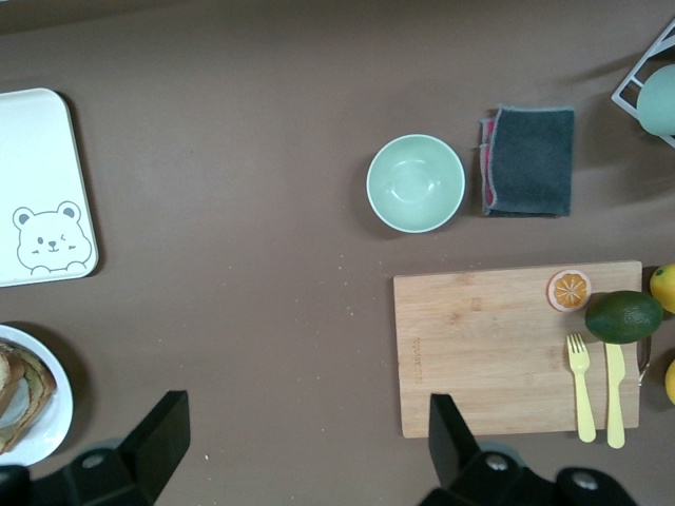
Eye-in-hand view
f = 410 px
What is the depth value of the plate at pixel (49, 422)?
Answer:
62.3 centimeters
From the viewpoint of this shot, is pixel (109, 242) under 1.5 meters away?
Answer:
yes
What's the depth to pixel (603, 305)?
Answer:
50.8 centimeters
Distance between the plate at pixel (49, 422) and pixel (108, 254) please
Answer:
28.1 centimeters
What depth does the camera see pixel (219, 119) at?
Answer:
56.2 centimeters
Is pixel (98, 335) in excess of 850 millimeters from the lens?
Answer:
no
